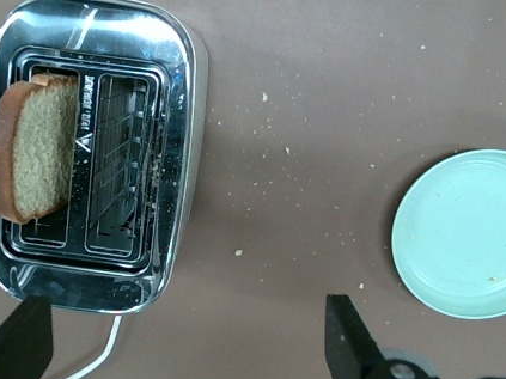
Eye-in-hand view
Input: Measuring sideways from the toaster, which edge of the frame, left or right, could a ruler reach only in the longest distance?
Output: Right
Input: Splitting the photo down the middle, which half would be wrong to throw away if the toaster is needed, right or left?
Output: Left
